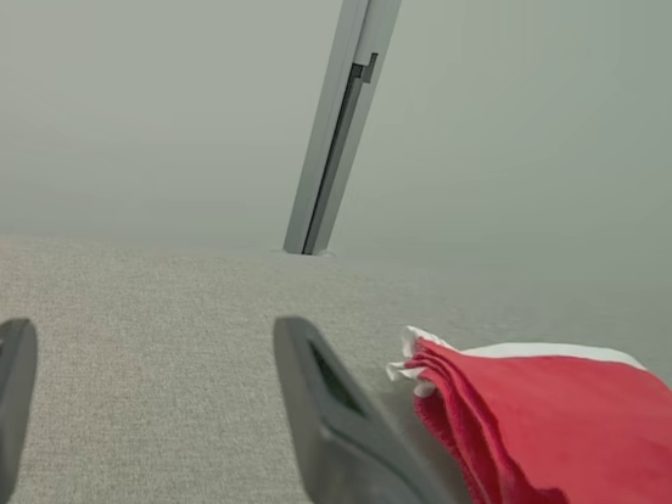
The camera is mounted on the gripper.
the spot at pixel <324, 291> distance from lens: 44.4 cm
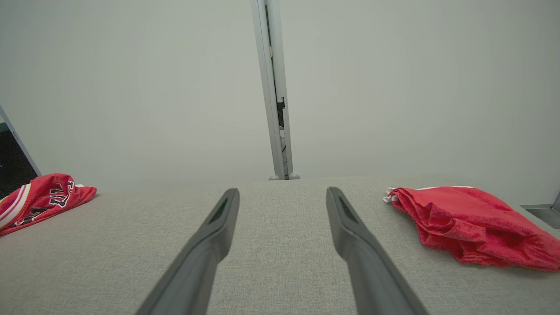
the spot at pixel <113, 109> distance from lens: 71.6 cm
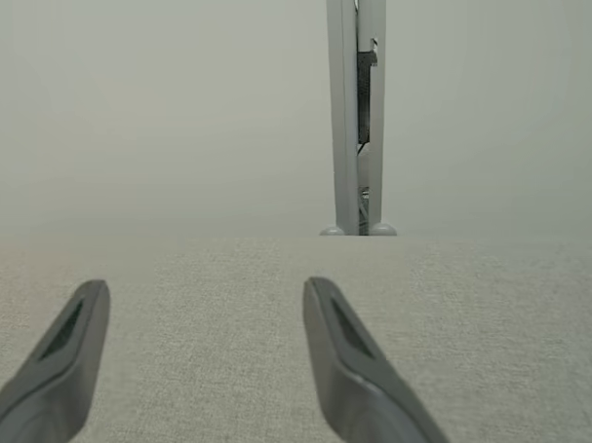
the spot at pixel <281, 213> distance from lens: 76.2 cm
